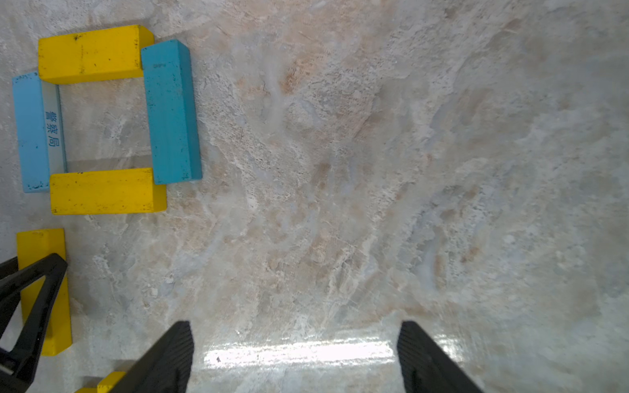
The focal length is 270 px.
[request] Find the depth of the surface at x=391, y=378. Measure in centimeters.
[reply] ~18.0 centimeters
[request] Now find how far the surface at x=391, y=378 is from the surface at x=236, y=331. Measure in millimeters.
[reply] ~106 millimeters
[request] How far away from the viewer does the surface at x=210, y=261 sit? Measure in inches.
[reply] ~7.7 inches
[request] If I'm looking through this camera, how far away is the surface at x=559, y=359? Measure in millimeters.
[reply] ~166 millimeters
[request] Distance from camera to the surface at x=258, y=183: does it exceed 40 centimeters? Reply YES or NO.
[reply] NO
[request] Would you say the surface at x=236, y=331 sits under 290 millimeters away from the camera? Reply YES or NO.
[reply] YES
